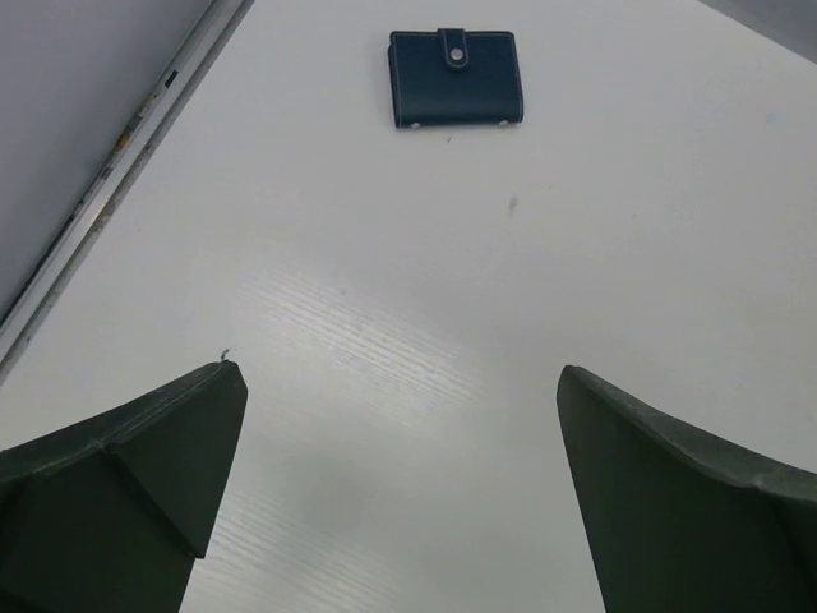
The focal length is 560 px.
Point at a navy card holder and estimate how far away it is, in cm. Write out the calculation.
Position in the image: (455, 77)
Edges: (391, 79), (519, 75)
Apparent size = sqrt((519 - 391)**2 + (79 - 75)**2) = 128 px
Physical size ~ 10.5 cm
Distance = focal length * physical size / apparent size = 560 * 10.5 / 128 = 45.9 cm
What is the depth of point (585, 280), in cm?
44.6
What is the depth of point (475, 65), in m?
0.450
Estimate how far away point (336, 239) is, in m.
0.428
